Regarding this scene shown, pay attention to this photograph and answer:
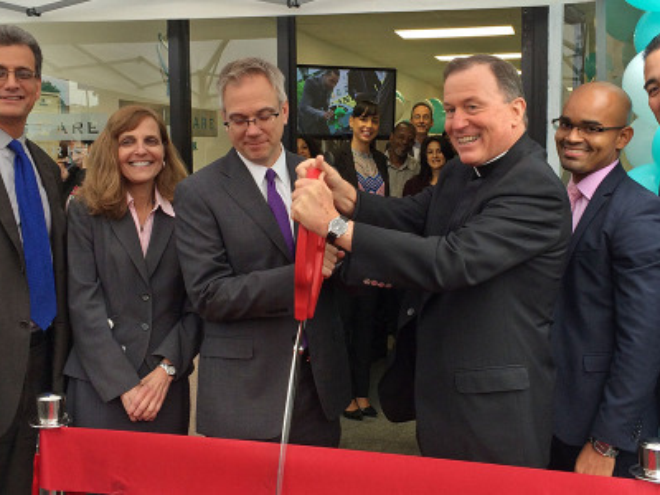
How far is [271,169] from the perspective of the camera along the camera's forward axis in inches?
82.7

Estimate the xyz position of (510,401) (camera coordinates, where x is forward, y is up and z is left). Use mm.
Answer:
(1707, -345, -404)

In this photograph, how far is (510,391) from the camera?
1703 mm

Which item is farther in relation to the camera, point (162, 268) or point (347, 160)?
point (347, 160)

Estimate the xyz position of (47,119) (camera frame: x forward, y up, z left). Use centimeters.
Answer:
(409, 68, 151)

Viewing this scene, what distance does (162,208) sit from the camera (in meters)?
2.30

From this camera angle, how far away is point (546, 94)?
351 centimetres

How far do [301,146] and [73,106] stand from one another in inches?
58.6

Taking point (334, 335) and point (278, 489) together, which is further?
point (334, 335)

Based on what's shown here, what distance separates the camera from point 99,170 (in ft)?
7.32

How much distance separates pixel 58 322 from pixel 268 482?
3.35ft

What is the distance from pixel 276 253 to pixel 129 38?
2.81m

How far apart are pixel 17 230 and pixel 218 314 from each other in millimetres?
675

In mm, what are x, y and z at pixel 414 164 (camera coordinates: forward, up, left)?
(5552, 605, -618)

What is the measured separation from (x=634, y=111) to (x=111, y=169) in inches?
65.5

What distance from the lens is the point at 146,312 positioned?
2.20 m

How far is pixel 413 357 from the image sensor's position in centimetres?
197

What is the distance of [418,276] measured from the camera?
61.6 inches

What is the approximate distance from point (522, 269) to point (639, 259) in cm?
33

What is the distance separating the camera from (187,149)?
418cm

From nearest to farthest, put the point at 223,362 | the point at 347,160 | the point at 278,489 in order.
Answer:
the point at 278,489 < the point at 223,362 < the point at 347,160

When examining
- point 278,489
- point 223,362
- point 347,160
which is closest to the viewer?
point 278,489

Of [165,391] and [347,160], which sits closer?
[165,391]
